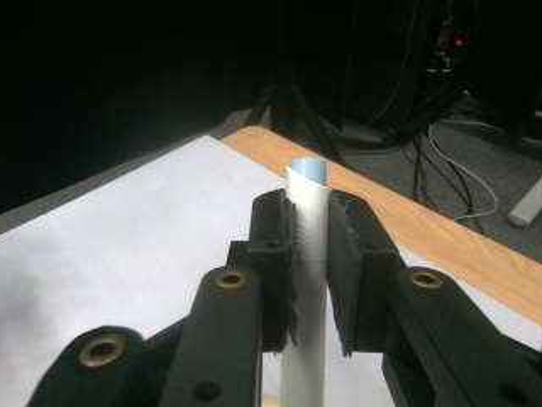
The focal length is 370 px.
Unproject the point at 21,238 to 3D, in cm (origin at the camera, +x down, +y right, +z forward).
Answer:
(4.0, -28.6, 41.9)

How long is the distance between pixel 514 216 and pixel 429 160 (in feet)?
1.383

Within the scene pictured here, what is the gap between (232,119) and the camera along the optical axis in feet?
5.267

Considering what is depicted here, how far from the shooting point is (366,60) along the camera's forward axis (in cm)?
138.3

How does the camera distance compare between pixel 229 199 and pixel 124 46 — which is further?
pixel 124 46

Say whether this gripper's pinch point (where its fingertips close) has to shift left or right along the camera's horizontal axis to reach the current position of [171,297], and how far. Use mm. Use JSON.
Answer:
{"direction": "left", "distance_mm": 103}

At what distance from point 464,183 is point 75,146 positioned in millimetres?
1371

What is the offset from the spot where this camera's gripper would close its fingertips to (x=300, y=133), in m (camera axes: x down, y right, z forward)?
(-0.328, 0.127, 1.574)

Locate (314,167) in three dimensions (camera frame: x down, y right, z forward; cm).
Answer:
(-0.9, 1.1, 9.0)

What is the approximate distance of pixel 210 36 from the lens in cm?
119.7

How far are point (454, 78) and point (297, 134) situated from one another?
78.8 cm

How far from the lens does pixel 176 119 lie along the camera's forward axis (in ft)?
4.024

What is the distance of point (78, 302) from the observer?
352 mm

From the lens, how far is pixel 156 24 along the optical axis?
104.7cm

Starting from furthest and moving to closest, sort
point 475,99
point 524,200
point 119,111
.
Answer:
point 475,99 → point 524,200 → point 119,111

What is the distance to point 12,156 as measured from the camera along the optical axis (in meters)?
0.923

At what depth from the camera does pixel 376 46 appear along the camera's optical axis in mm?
1326

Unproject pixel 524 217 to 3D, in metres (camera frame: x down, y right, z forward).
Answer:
(0.049, 0.854, 1.235)

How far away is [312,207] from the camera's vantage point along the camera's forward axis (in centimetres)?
9.0

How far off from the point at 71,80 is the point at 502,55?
1623mm

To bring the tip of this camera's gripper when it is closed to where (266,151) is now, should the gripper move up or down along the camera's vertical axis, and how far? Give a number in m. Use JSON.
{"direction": "up", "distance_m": 0.086}

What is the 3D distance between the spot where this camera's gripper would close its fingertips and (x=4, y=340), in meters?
0.344

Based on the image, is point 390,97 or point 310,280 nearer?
point 310,280

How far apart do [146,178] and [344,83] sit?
45.49 inches

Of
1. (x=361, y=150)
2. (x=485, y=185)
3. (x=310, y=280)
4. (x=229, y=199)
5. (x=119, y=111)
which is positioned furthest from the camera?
(x=361, y=150)

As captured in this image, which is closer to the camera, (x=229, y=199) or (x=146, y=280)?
(x=146, y=280)

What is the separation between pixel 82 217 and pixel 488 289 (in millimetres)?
458
